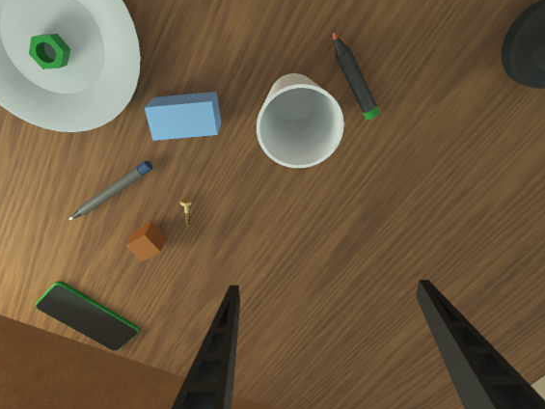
Operator: the depth at the nut near <41, 55>?
Robot: 39 cm.
Operator: Judging from the image, how far is the plate near <45, 9> from the block near <183, 116>?
Robot: 17 cm.
Operator: Ranking the bolt near <186, 207> and the block near <183, 116> by distance from the camera, which comes out farther?
Robot: The bolt.
